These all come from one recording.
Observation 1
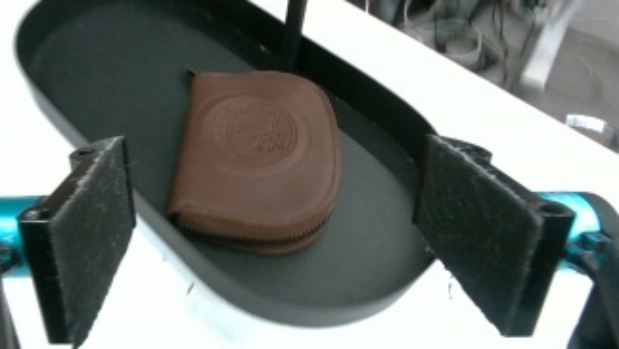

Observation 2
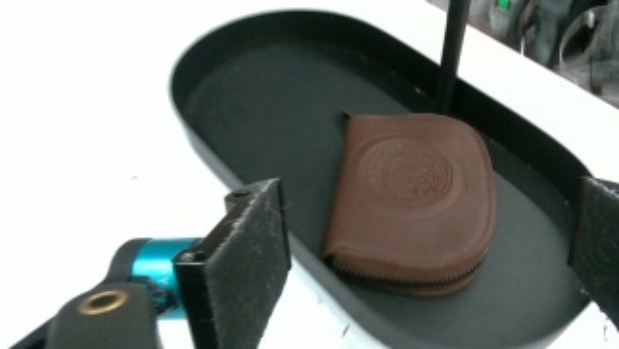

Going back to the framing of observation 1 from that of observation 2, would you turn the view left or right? Right
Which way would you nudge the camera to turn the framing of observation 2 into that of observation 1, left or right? Right
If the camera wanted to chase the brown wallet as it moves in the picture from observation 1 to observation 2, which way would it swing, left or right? Right
